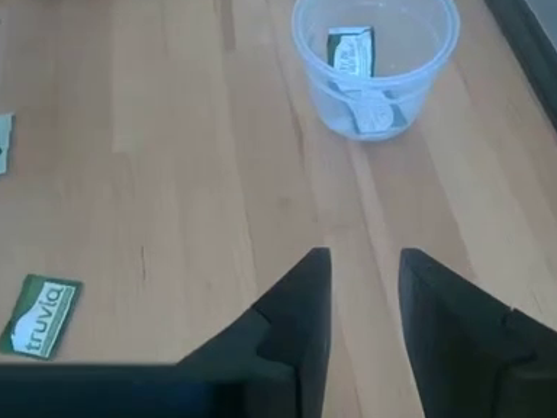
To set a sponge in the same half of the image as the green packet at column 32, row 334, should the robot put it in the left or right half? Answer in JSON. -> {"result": "left"}
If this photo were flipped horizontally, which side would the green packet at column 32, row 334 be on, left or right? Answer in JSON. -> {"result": "right"}
